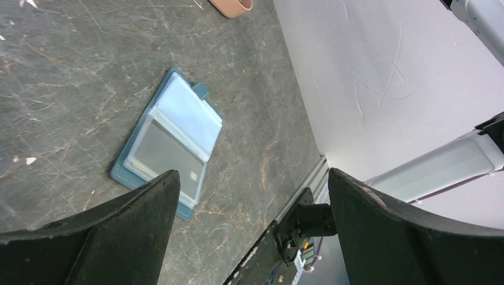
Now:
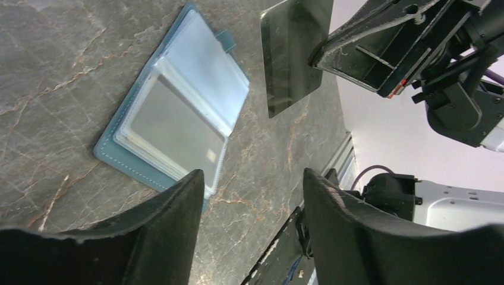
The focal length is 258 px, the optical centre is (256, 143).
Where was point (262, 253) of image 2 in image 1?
[243, 258]
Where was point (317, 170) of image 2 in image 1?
[292, 188]
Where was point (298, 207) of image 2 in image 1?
[274, 220]
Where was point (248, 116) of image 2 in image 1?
[223, 146]
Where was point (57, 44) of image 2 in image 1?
[87, 105]
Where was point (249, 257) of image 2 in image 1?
[231, 260]
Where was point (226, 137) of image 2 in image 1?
[205, 162]
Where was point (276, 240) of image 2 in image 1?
[255, 247]
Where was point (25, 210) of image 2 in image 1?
[69, 212]
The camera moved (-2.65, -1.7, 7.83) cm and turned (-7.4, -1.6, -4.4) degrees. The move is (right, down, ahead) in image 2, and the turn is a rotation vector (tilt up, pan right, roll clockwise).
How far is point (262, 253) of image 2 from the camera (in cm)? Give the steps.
In image 1: (243, 258)
Lens distortion: small
Corrected for the turn = (243, 258) rotated by (7.4, 1.6, 4.4) degrees = (244, 219)
Shift in y = 219 - 253 = -34 px
Pixels from centre = 219 - 143 = 76 px
Depth = (focal length · move down - pixels from centre · move ahead) / shift = (258 · (-1.7) - 76 · 7.83) / (-34) = (-438.6 - 595.08) / (-34) = -1033.68 / (-34) = 30.4 cm
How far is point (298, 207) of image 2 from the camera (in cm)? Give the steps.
In image 1: (274, 220)
Lens distortion: small
Corrected for the turn = (274, 220) rotated by (7.4, 1.6, 4.4) degrees = (276, 186)
Shift in x = 276 - 298 = -22 px
Pixels from centre = 276 - 256 = 20 px
Depth = (focal length · move right - pixels from centre · move ahead) / shift = (258 · (-2.65) - 20 · 7.83) / (-22) = (-683.7 - 156.6) / (-22) = -840.3 / (-22) = 38.2 cm
